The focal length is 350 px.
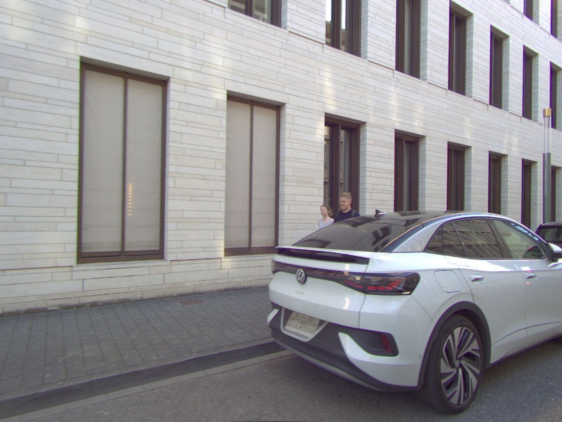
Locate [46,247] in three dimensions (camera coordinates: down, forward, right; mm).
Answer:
(494, 4874, -3357)

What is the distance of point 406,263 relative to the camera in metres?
2.70

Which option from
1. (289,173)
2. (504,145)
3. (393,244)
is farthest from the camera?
(504,145)

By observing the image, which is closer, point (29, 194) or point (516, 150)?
point (29, 194)

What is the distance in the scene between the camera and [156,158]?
235 inches

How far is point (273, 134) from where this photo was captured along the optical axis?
7.31 m

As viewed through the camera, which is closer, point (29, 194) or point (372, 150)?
point (29, 194)

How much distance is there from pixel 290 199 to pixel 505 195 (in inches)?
374

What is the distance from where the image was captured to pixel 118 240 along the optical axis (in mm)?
5628

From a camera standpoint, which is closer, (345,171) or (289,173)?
(289,173)

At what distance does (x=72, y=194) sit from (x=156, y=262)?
164cm

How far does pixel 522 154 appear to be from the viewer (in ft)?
43.7

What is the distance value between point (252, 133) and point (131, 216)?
2.81m

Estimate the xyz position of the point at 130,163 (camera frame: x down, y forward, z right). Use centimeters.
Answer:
(-76, 573, -251)

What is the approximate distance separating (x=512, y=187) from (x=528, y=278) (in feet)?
36.6

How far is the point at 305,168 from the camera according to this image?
748 cm

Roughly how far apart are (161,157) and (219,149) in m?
1.05

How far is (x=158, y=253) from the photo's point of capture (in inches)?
234

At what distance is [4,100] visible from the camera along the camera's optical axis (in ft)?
15.1

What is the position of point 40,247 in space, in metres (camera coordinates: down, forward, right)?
(0.49, 4.82, -3.41)

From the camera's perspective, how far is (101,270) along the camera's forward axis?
17.3ft

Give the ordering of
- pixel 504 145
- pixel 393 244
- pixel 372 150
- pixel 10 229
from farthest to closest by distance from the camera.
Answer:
pixel 504 145 > pixel 372 150 > pixel 10 229 > pixel 393 244

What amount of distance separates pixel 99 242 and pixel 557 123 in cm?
1830
